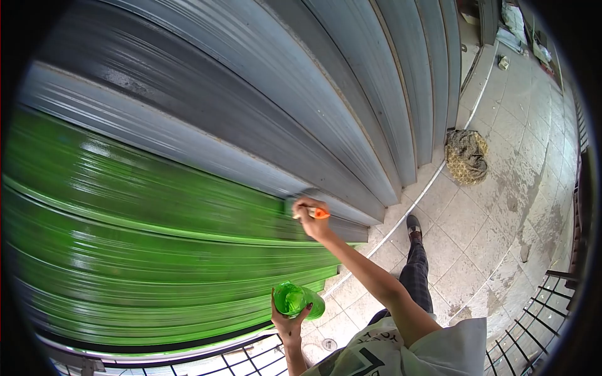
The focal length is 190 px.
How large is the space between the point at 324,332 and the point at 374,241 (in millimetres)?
804

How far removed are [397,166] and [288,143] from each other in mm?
674

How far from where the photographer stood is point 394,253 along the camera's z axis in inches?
43.81

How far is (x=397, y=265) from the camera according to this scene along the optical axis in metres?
1.09

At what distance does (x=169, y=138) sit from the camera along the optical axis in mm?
219

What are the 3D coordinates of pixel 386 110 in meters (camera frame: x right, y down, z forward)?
(0.255, -0.246, 0.483)

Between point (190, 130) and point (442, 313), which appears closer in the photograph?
point (190, 130)

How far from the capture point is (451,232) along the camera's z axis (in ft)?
3.06

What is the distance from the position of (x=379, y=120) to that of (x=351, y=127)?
198mm

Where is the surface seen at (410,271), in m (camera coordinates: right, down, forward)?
(0.447, 0.309, 0.636)

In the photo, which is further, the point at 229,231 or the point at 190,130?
the point at 229,231

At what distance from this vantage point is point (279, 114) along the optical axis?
331 millimetres

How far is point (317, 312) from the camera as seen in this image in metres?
0.42

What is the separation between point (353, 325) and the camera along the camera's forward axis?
3.617ft

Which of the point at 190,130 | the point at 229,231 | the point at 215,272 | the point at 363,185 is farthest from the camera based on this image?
the point at 363,185

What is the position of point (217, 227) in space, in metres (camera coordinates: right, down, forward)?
(-0.160, 0.064, 0.354)

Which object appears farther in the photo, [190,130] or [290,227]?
[290,227]

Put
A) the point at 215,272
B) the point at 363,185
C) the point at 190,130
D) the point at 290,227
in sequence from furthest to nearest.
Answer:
1. the point at 363,185
2. the point at 290,227
3. the point at 215,272
4. the point at 190,130

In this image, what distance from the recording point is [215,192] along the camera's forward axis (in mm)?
350

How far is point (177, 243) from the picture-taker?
340 millimetres

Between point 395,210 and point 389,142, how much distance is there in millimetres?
665

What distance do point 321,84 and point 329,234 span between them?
310 mm

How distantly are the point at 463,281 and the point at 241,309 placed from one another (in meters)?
1.30
